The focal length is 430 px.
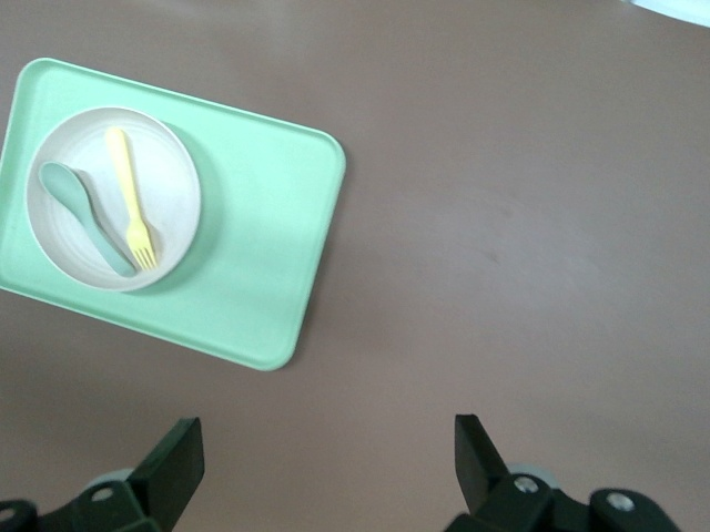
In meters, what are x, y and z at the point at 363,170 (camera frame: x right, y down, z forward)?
(0.006, -0.104, 0.458)

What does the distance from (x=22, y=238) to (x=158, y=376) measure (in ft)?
0.734

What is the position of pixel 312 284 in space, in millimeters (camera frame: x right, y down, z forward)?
(-49, 18, 466)

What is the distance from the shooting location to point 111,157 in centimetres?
47.1

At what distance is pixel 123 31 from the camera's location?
47.2cm

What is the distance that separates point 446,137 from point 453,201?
0.218ft

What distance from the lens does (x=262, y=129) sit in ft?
1.517

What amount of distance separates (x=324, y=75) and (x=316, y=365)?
0.312 metres

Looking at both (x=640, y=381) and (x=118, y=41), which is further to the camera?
(x=118, y=41)

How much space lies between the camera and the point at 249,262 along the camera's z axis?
47.1cm

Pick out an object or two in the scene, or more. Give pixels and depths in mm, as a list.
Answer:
- plate (178, 187): 469 mm

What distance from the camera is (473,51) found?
0.442 meters

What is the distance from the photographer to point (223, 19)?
1.515 ft

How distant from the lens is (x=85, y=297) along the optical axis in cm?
48.6

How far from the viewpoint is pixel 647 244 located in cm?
43.7

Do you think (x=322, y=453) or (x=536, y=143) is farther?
(x=322, y=453)

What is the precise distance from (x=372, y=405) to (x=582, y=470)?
23.4 centimetres

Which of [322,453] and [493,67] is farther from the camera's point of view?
[322,453]
